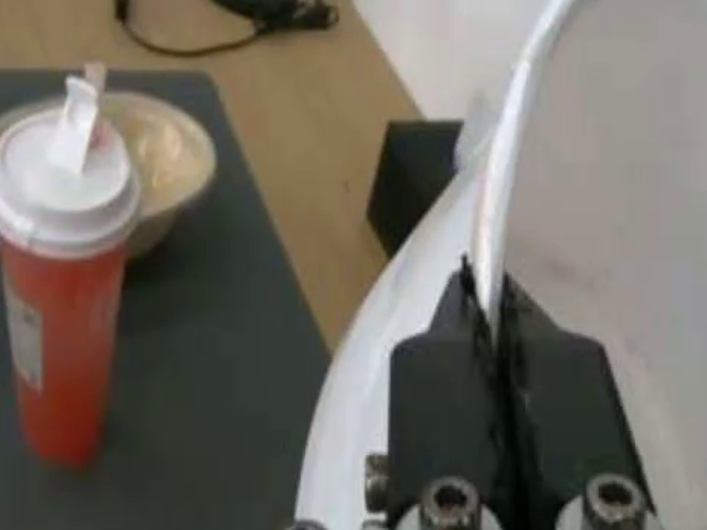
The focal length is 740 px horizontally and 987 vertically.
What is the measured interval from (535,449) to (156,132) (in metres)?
0.69

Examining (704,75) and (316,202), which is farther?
(316,202)

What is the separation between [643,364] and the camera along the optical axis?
0.23 m

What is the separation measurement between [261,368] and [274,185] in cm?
22.3

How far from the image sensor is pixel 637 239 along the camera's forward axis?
0.734 ft

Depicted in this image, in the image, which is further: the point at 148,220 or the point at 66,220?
the point at 148,220

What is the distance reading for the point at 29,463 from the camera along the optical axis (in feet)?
1.83

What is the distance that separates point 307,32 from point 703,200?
902 millimetres

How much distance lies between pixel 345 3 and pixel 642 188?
1.00m

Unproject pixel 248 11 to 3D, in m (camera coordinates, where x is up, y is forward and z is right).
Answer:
(0.261, 1.050, -0.142)

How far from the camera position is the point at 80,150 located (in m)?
0.47

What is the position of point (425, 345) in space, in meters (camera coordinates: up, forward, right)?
(-0.010, 0.120, 0.012)

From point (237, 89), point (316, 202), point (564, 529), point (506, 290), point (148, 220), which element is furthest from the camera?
point (237, 89)

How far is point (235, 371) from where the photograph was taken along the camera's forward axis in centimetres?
66.1

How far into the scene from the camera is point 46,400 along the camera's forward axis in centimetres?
51.9

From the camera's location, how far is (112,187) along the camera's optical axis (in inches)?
18.24

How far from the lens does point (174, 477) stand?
0.58 m

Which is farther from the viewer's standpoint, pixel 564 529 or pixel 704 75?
pixel 704 75

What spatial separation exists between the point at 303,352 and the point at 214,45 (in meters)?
0.42

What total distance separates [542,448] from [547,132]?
114 mm

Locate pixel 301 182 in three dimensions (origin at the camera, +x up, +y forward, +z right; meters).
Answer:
(0.070, 0.864, -0.058)

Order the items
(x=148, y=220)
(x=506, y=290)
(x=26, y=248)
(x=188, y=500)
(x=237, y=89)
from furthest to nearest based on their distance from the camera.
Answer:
(x=237, y=89), (x=148, y=220), (x=188, y=500), (x=26, y=248), (x=506, y=290)

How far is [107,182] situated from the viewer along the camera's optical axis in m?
0.47
